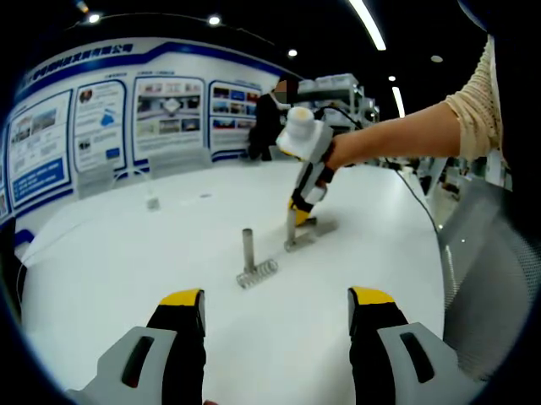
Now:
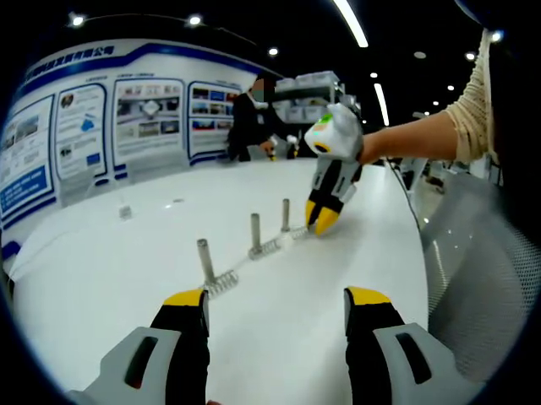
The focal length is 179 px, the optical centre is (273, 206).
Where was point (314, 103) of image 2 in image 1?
[333, 105]
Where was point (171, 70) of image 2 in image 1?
[191, 69]
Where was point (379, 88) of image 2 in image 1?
[397, 91]
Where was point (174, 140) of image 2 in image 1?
[195, 138]
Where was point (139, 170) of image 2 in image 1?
[159, 166]
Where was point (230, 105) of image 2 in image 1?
[251, 104]
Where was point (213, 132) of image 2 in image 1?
[233, 131]
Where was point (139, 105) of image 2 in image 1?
[159, 102]
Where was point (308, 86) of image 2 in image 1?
[327, 88]
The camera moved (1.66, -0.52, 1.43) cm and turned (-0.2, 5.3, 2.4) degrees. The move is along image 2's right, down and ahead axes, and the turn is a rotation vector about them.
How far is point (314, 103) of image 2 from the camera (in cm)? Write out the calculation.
Same point in image 1: (333, 105)
Lens distortion: too large to triangulate
Depth ≈ 253.3 cm
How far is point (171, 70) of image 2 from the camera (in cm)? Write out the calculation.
Same point in image 1: (191, 69)
Lens distortion: too large to triangulate
Depth ≈ 147.5 cm
